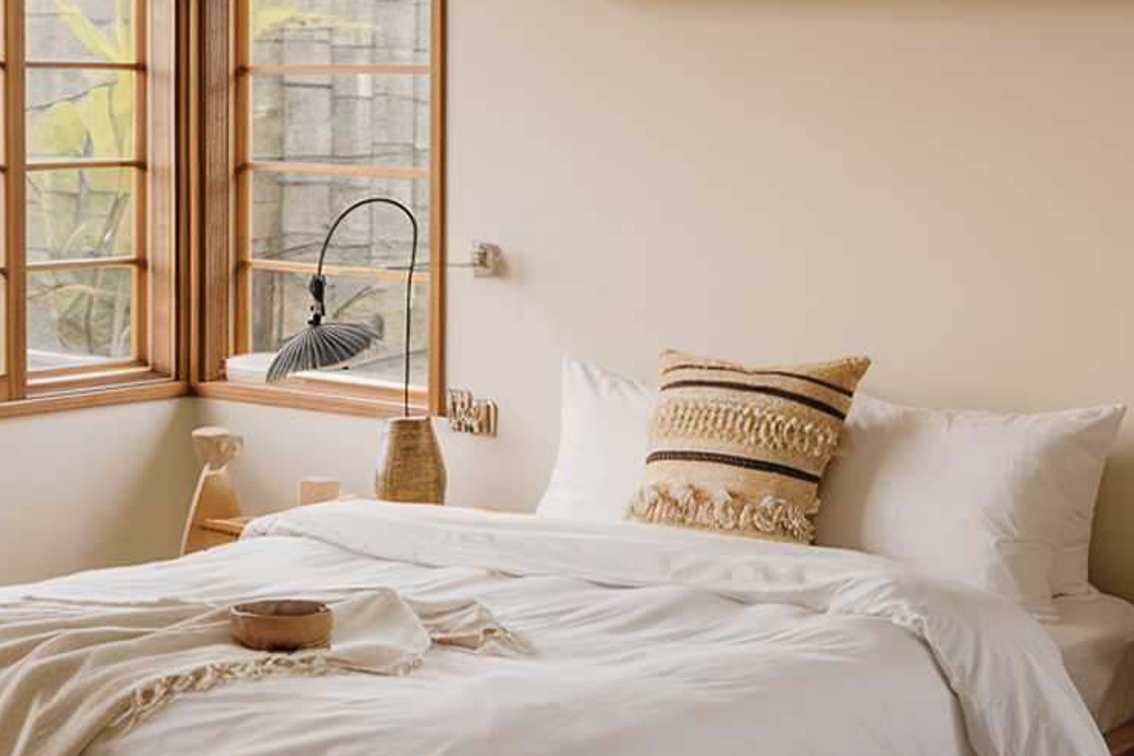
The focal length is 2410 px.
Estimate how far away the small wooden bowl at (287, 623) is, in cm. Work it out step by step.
Edges: (228, 625), (333, 625)
Physical span: about 16.4 cm
Apparent span = 333 - 228 = 105 px
Distance from the camera = focal length * physical span / apparent span = 2410 * 16.4 / 105 = 376.4 cm
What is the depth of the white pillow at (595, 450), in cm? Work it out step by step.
Edges: (600, 367), (571, 521)
Physical span: about 33.0 cm
Apparent span = sqrt((600 - 571)^2 + (521 - 367)^2) = 157 px
Distance from the camera = focal length * physical span / apparent span = 2410 * 33.0 / 157 = 506.6 cm
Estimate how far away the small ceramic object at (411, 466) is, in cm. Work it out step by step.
Edges: (411, 415), (411, 504)
Physical span: about 19.5 cm
Apparent span = 504 - 415 = 89 px
Distance from the camera = focal length * physical span / apparent span = 2410 * 19.5 / 89 = 528.0 cm
